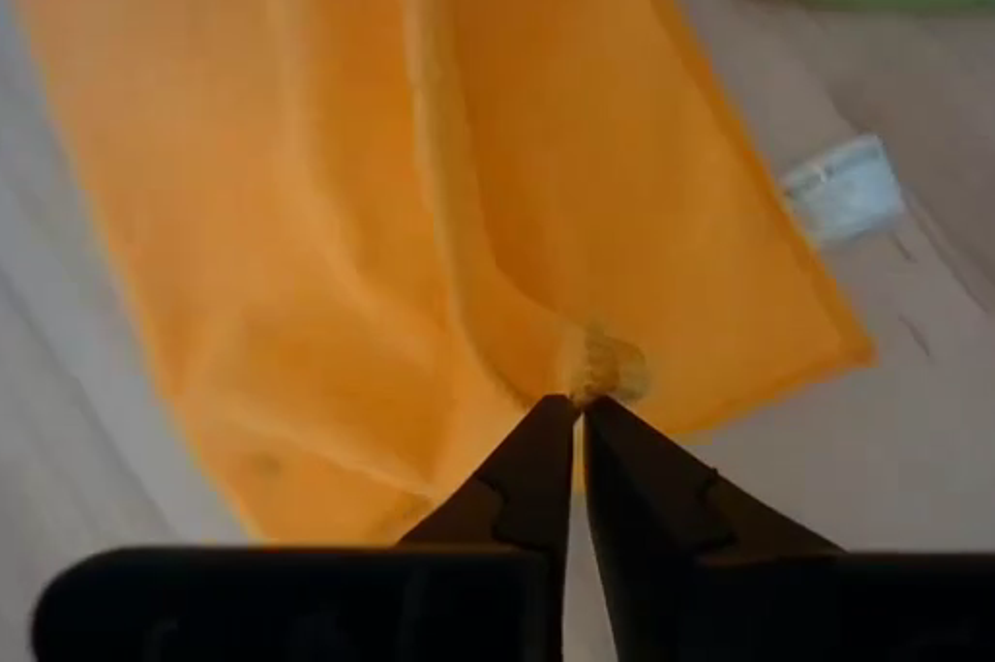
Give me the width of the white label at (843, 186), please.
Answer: Something like 2.6 centimetres.
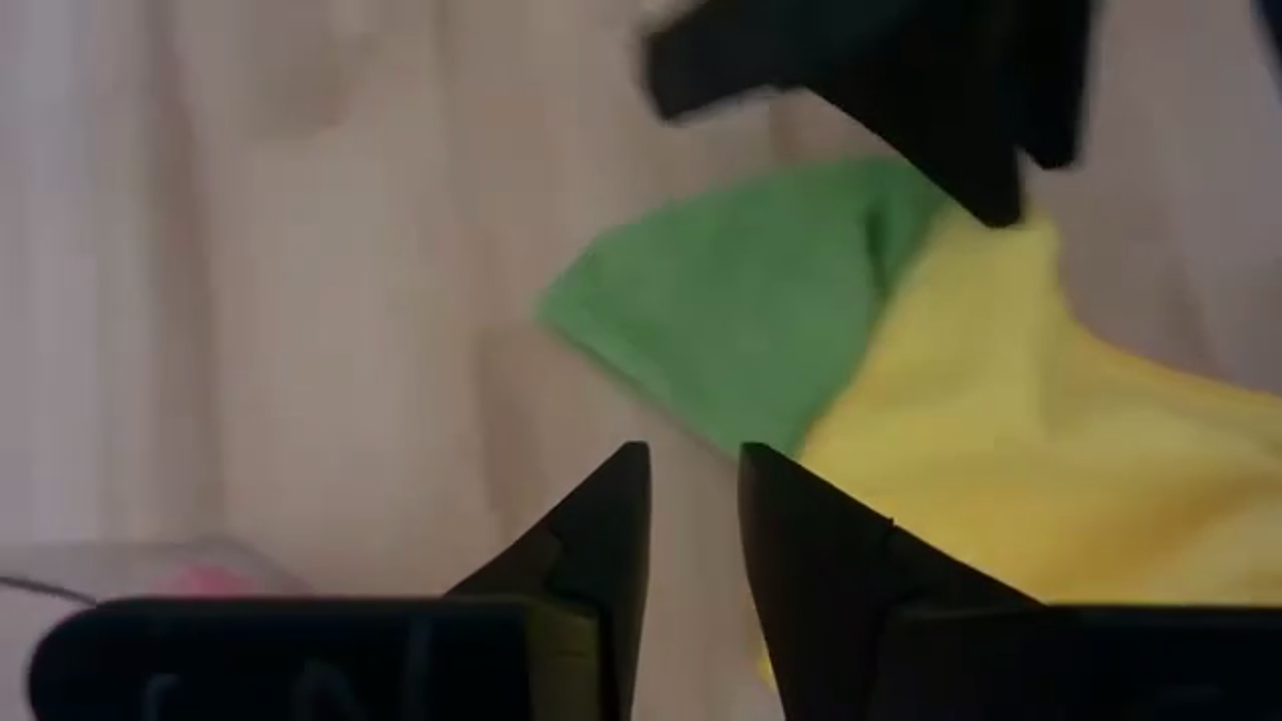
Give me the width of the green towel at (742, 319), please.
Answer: Something like 8.5 centimetres.
